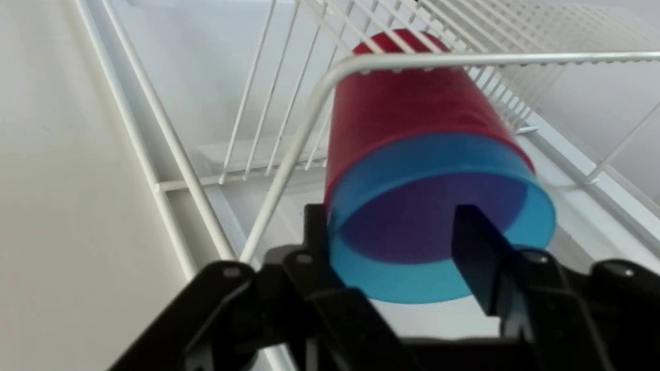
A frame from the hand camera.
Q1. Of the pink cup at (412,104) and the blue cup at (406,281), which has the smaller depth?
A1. The pink cup

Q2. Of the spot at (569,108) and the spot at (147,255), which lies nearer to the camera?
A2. The spot at (147,255)

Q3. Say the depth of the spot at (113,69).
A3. 28.2 centimeters

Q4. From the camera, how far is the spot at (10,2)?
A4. 30.6 centimeters

